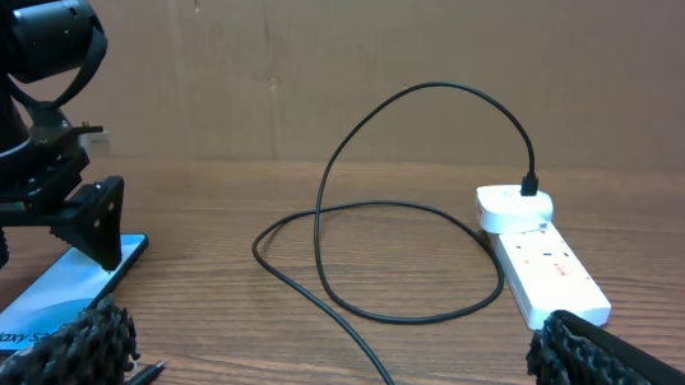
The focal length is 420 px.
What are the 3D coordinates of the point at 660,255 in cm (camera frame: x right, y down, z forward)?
(31.5, 6.2, 40.9)

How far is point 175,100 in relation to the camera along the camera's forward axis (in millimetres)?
625

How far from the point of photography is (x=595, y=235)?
1.453 ft

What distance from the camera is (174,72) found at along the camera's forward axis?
60.6 cm

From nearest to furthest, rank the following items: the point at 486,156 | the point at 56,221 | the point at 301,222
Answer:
the point at 56,221 < the point at 301,222 < the point at 486,156

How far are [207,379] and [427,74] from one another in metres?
0.454

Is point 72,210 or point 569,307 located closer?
point 72,210

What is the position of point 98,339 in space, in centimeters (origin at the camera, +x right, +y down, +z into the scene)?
(-4.7, 2.9, 8.1)

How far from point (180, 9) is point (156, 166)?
0.235m

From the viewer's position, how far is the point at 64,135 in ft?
1.105

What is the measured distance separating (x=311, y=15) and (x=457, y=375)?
463 mm

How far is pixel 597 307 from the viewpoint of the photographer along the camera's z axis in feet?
1.034

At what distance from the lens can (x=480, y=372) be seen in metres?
0.296

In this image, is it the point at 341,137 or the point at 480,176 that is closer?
the point at 480,176

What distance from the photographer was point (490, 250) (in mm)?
422

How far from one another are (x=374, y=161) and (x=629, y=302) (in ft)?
1.212

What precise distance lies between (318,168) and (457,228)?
23.7 centimetres

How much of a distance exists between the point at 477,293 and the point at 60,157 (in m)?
0.360

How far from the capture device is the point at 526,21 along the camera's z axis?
20.59 inches

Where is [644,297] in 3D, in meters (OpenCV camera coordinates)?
(0.261, 0.091, 0.357)

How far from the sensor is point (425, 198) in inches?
20.66

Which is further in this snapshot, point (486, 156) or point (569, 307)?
point (486, 156)

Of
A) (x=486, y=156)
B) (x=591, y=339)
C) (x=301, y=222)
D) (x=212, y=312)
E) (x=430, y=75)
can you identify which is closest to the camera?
(x=591, y=339)
